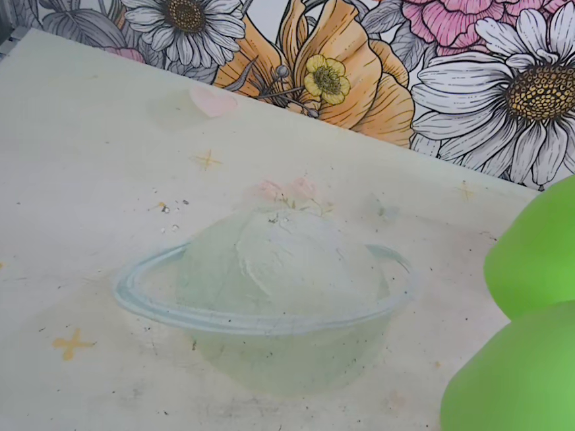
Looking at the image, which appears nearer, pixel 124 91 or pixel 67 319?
pixel 67 319

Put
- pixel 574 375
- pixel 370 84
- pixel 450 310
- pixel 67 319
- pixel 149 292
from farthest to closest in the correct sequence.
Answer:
pixel 370 84, pixel 450 310, pixel 149 292, pixel 67 319, pixel 574 375

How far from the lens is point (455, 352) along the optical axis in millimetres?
410

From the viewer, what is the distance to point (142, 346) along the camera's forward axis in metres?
0.369

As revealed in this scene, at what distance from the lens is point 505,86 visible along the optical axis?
0.553 meters

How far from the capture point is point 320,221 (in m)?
0.488

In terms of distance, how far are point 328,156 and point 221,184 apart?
0.137 m

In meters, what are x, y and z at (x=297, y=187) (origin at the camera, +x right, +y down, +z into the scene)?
(0.016, -0.028, 0.515)

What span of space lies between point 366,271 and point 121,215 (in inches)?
8.88

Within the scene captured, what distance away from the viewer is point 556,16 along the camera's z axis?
1.598 ft

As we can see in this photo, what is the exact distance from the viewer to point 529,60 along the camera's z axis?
20.69 inches

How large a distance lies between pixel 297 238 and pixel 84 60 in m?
0.294

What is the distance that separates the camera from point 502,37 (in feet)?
1.691

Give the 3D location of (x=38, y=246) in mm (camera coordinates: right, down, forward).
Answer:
(-185, 27, 411)

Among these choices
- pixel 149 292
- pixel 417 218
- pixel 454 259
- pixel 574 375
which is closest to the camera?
pixel 574 375

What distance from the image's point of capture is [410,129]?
618mm

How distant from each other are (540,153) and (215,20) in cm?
46.1

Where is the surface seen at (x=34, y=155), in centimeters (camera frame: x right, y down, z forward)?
(-21.0, -4.4, 46.9)

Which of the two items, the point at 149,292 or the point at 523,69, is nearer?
the point at 149,292

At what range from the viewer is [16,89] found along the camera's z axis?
519mm

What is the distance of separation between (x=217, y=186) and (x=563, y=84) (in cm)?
45.0

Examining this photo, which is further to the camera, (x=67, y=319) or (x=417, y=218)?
(x=417, y=218)

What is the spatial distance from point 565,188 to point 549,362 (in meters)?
0.128
